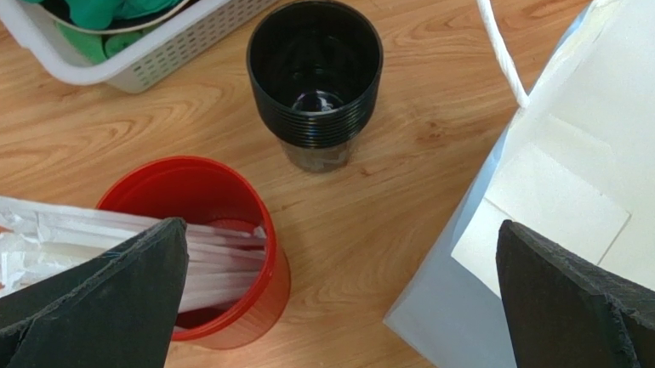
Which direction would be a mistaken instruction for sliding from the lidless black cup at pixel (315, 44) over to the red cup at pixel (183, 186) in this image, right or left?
right

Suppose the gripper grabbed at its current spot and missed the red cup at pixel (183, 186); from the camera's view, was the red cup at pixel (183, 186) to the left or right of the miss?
left

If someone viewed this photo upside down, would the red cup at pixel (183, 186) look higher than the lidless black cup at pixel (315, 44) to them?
yes

